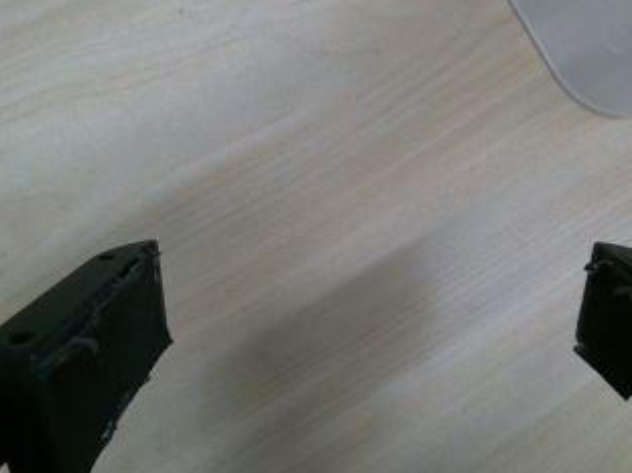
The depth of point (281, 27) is 14 cm.
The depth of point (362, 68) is 14 cm.
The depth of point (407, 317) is 14 cm.
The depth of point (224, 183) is 14 cm.
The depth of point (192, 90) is 14 cm.
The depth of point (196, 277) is 13 cm.
